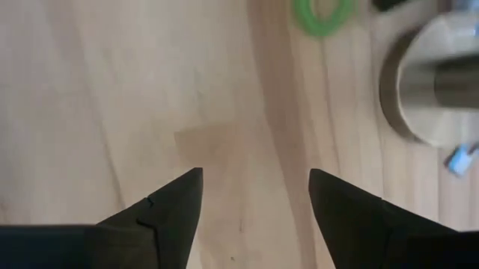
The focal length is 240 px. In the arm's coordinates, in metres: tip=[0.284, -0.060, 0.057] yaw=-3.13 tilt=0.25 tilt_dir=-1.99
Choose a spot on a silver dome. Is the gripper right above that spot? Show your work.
Silver dome: pixel (429, 82)
Where the gripper would land: (241, 148)
Error right in the image ≈ 0.132 m
Error up in the image ≈ 0.048 m
Image right, in the arm's axes = (cos(yaw), sin(yaw)) = (cos(-3.13), sin(-3.13)) = (-1.000, -0.012)
Image up, in the arm's axes = (-sin(yaw), cos(yaw)) = (0.012, -1.000)
Move = error right × image right + error up × image up = 0.132 × (-1.000, -0.012) + 0.048 × (0.012, -1.000) = (-0.131, -0.050) m
New position = tip + move = (0.284, -0.060) + (-0.131, -0.050) = (0.153, -0.110) m
Distance to move = √((-0.131)² + (-0.050)²) = 0.140 m
Lined up (within 0.02 m)? 0.140 ≥ 0.02, so no
